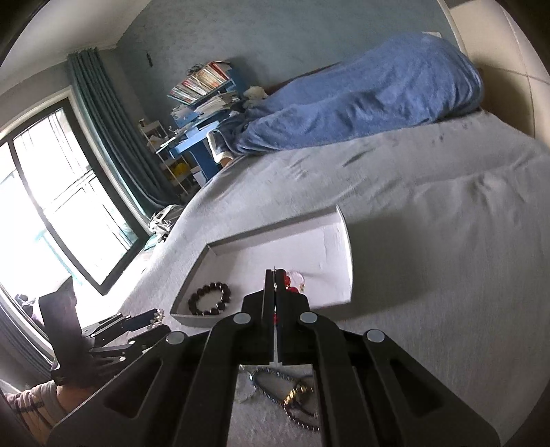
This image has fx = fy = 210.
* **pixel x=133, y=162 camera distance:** 66.4 inches
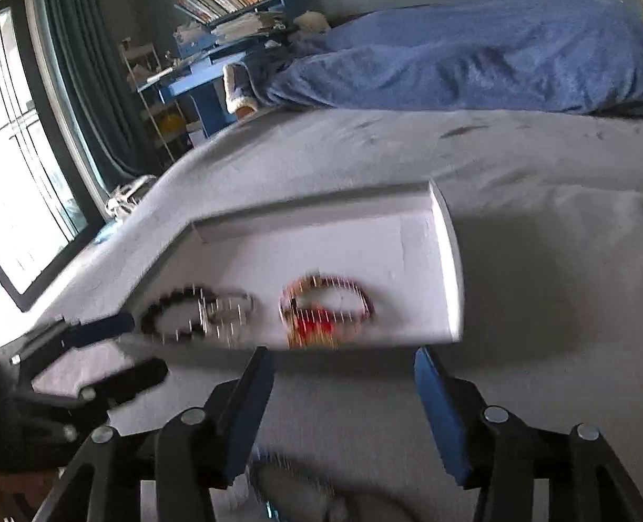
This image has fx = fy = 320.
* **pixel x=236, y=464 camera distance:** 2.7 inches
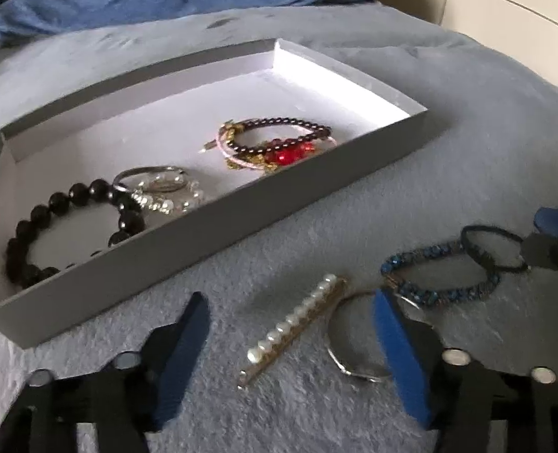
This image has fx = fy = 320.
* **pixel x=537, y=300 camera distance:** 5.4 inches
